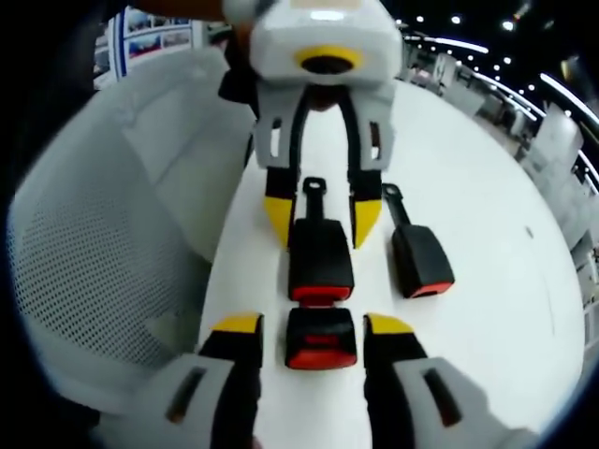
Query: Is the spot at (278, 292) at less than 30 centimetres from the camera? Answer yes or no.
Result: Yes.
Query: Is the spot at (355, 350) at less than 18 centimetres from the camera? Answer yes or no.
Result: Yes.
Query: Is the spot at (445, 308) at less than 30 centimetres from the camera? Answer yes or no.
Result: Yes.
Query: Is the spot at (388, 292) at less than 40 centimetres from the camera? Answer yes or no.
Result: Yes.
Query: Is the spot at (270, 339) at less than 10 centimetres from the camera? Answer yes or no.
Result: No.
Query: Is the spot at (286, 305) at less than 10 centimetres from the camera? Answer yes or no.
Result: No.
